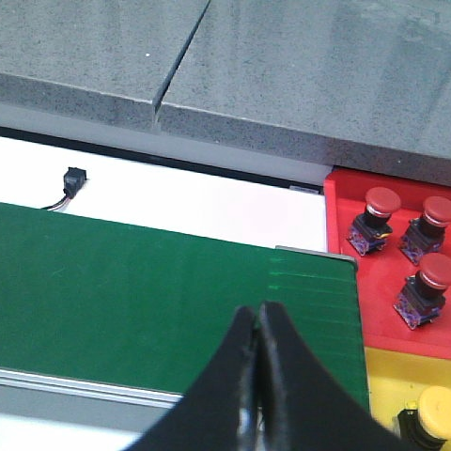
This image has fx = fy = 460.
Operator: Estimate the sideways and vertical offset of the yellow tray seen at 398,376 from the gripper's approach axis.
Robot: right: 12.6 cm; down: 21.5 cm
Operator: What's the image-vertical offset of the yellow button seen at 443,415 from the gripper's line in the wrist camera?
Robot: down: 17.6 cm
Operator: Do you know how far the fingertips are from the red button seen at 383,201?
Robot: roughly 39.9 cm
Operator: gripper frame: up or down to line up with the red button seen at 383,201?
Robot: down
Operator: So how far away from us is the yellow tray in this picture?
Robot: roughly 42.3 cm
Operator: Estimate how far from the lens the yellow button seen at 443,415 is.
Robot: roughly 32.7 cm
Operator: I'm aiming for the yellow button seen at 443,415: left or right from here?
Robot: right
